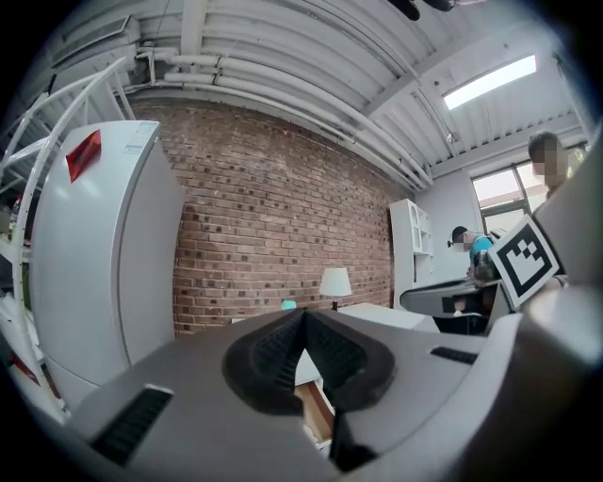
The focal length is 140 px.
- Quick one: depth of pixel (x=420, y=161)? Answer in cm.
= 202.4
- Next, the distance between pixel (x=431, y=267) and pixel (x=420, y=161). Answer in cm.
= 197.3
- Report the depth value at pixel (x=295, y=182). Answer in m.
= 1.121
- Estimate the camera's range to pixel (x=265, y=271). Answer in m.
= 0.923
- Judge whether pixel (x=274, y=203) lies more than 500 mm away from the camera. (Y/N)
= Y.
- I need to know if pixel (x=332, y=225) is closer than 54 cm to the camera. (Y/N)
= N.
